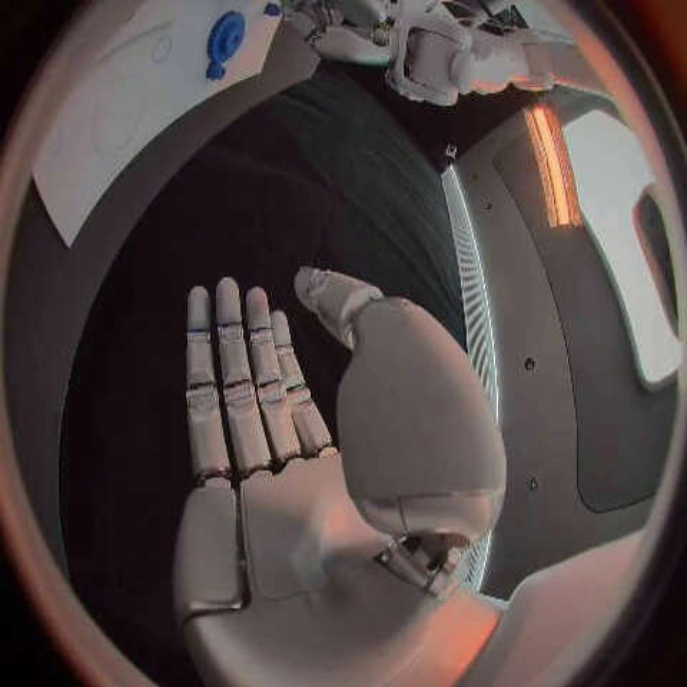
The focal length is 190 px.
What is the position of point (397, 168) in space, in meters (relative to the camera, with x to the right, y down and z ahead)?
(0.476, -1.144, 1.278)

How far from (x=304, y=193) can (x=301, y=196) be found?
0.079 ft

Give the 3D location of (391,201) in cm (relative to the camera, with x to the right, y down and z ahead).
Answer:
(34.3, -74.3, 109.5)

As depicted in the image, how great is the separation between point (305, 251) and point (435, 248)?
1.119 metres

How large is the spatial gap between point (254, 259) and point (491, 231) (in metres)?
2.011

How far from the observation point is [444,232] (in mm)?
1513

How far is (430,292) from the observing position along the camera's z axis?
1109mm

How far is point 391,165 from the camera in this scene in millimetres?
1235

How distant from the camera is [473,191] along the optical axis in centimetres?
164.8

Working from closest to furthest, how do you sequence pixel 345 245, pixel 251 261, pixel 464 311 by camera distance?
1. pixel 251 261
2. pixel 345 245
3. pixel 464 311

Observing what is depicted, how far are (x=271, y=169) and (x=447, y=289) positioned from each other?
4.158ft

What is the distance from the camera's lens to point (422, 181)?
60.89 inches

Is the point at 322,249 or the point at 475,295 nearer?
the point at 322,249

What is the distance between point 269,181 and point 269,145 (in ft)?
0.659

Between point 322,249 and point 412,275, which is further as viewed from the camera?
point 412,275

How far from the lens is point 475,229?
5.023 ft

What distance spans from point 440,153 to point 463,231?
3.960 ft

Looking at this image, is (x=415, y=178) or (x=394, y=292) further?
(x=415, y=178)

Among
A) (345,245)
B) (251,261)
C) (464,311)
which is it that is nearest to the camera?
(251,261)

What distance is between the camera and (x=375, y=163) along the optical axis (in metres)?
1.101

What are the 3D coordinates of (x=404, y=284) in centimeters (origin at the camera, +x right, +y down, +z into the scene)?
(35.0, -25.6, 97.2)

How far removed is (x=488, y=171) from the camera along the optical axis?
148.0cm

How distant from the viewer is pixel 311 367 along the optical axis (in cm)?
61.6
